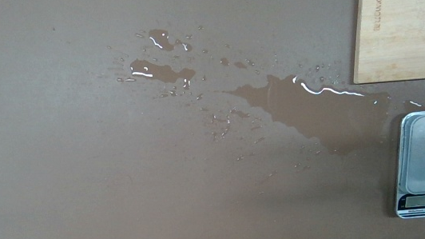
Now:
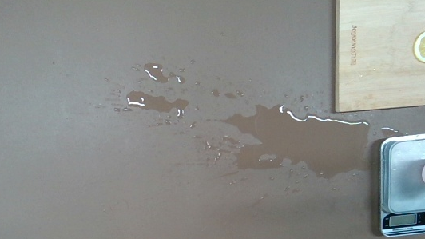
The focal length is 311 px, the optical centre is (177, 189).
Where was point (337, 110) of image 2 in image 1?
[355, 82]
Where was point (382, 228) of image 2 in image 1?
[397, 209]
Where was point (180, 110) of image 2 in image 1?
[186, 81]
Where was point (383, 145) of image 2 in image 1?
[404, 120]
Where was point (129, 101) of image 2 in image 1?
[133, 71]
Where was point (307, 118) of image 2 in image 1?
[322, 91]
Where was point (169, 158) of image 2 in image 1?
[174, 132]
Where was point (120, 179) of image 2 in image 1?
[123, 153]
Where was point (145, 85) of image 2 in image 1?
[150, 53]
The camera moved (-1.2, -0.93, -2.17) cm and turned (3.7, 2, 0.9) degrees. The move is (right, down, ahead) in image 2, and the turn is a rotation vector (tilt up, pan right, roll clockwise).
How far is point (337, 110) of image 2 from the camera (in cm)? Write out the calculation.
Match in image 1: (355, 82)
Lens distortion: small
Without the rotation = (355, 82) rotated by (-3.7, -2, -0.9) degrees = (336, 103)
Shift in y = 103 - 110 = -7 px, too small to triangulate
Estimated depth: about 60.4 cm
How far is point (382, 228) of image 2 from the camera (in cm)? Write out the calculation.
Match in image 1: (397, 209)
Lens distortion: small
Without the rotation = (397, 209) rotated by (-3.7, -2, -0.9) degrees = (383, 225)
Shift in y = 225 - 228 = -3 px, too small to triangulate
Estimated depth: about 63.3 cm
